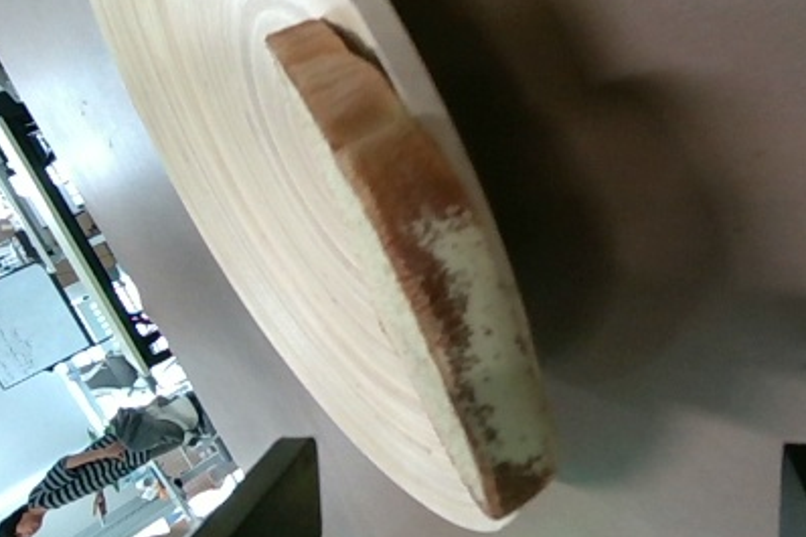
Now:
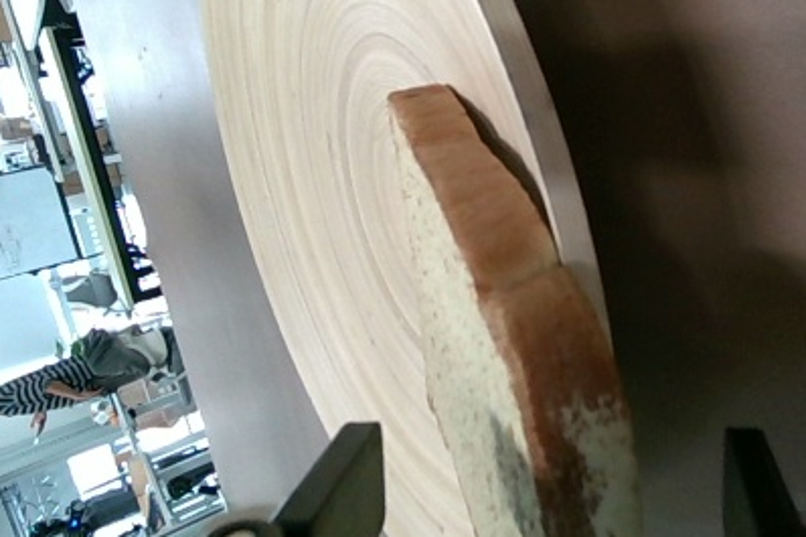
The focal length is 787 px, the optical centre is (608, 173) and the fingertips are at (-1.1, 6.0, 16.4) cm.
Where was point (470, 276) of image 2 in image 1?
[327, 142]
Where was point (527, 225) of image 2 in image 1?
[376, 94]
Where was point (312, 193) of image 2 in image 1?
[248, 176]
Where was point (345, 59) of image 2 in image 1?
[239, 32]
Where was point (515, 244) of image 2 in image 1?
[364, 108]
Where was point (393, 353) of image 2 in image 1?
[352, 302]
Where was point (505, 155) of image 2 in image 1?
[374, 60]
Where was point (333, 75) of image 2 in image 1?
[234, 52]
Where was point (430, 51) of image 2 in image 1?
out of view
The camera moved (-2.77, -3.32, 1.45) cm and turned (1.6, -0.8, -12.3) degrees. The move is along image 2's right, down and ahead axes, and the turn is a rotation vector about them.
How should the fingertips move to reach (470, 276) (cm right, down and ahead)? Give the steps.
Same point in image 1: (327, 142)
Lens distortion: small
With the camera's turn undone = (327, 142) rotated by (-1.6, 0.8, 12.3) degrees = (350, 106)
Disparity in y = 106 - 276 = -170 px
Pixels from centre = 106 - 173 = -67 px
Depth = (focal length * move down - pixels from centre * move ahead) / disparity = (787 * (-3.32) - (-67) * 1.45) / (-170) = (-2612.84 - (-97.15)) / (-170) = -2515.69 / (-170) = 14.8 cm
Right of the camera = (x - centre x) * depth / focal length = (470 - 608) * 14.8 / 787 = -2.6 cm
Down from the camera = (y - centre y) * depth / focal length = (276 - 173) * 14.8 / 787 = 1.9 cm
Offset = (right, down, depth) - fingertips = (-2.6, 1.9, 14.8) - (-1.1, 6.0, 16.4) = (-1.5, -4.1, -1.6) cm
Between the fingers? no
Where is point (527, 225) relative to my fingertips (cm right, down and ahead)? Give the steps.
Same point in image 1: (376, 94)
Lens distortion: small
With the camera's turn undone = (376, 94) rotated by (-1.6, 0.8, 12.3) degrees = (408, 70)
Disparity in y = 70 - 225 = -155 px
Pixels from centre = 70 - 173 = -103 px
Depth = (focal length * move down - pixels from centre * move ahead) / disparity = (787 * (-3.32) - (-103) * 1.45) / (-155) = (-2612.84 - (-149.35)) / (-155) = -2463.49 / (-155) = 15.9 cm
Right of the camera = (x - centre x) * depth / focal length = (527 - 608) * 15.9 / 787 = -1.6 cm
Down from the camera = (y - centre y) * depth / focal length = (225 - 173) * 15.9 / 787 = 1.1 cm
Offset = (right, down, depth) - fingertips = (-1.6, 1.1, 15.9) - (-1.1, 6.0, 16.4) = (-0.5, -4.9, -0.5) cm
Between the fingers? no
